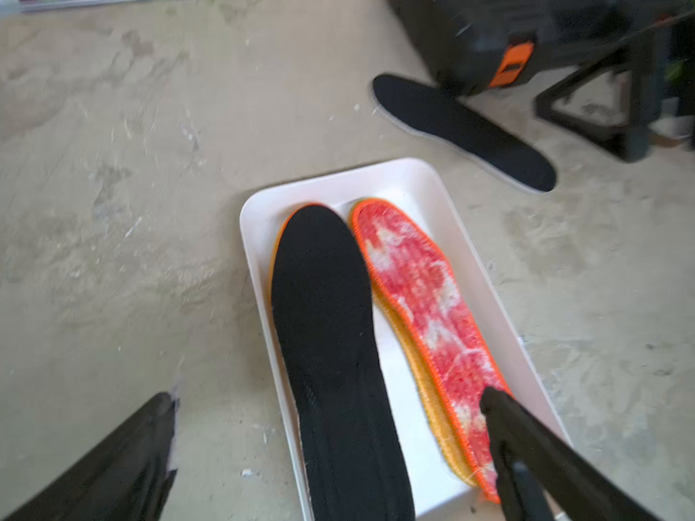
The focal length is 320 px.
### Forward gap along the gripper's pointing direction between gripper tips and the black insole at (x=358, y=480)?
0.056 m

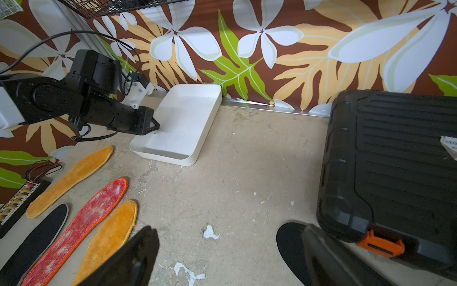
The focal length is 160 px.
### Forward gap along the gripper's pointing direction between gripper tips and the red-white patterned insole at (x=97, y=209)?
0.203 m

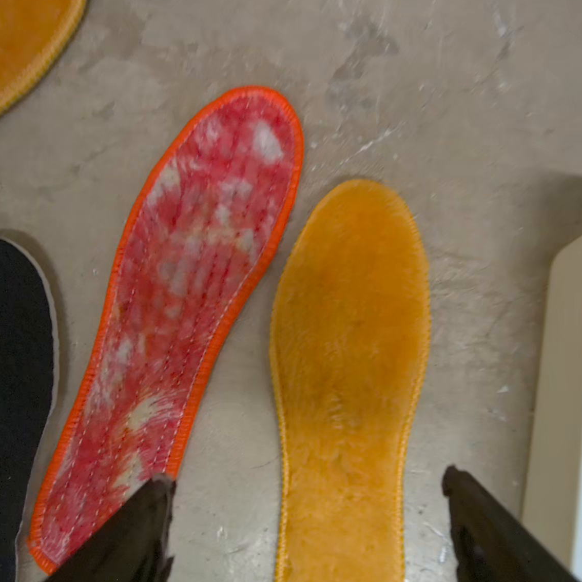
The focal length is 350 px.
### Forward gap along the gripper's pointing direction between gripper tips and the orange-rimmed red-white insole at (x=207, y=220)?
0.112 m

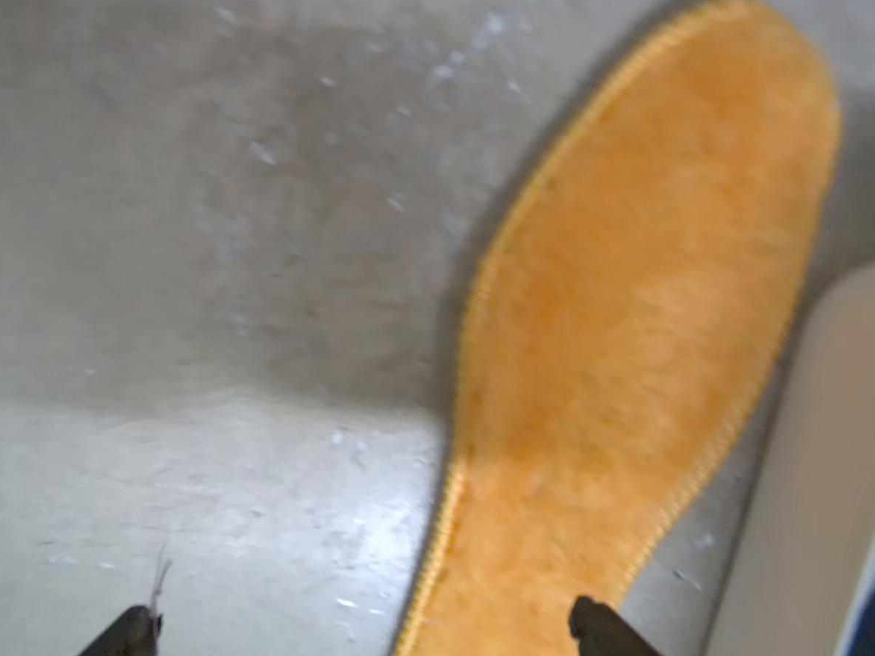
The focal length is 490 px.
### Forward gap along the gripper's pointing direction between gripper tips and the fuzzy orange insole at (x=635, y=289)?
0.057 m

